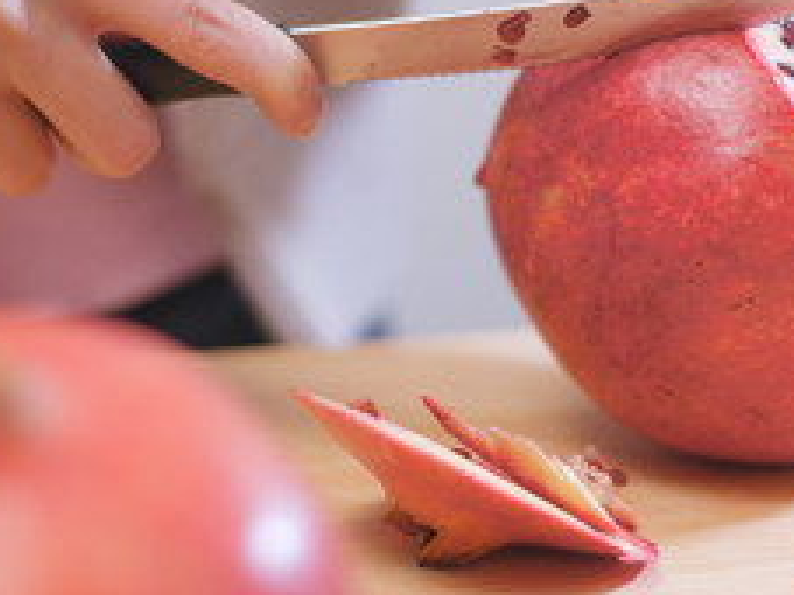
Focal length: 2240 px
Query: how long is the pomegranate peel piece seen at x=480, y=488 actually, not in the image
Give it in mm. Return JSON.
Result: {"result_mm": 74}
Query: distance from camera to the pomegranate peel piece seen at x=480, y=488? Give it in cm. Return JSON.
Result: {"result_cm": 40.4}
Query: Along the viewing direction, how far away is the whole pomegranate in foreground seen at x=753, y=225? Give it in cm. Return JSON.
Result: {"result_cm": 42.4}
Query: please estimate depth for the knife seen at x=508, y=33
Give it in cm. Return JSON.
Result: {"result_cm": 43.8}
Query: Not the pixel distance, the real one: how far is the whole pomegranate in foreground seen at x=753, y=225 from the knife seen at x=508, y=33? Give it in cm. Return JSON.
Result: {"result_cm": 6.1}
